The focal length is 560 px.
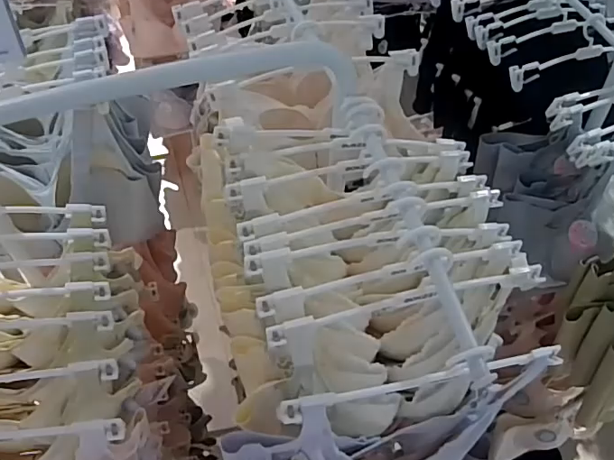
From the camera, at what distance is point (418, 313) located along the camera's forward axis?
0.562 m

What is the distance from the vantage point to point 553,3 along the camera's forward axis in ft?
2.315

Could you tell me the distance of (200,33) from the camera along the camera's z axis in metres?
0.722

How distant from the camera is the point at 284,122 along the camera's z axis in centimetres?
73.7

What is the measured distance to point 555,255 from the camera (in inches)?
26.33

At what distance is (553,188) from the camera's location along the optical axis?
66.2 cm

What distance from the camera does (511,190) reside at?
697mm

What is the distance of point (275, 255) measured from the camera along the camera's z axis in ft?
1.594
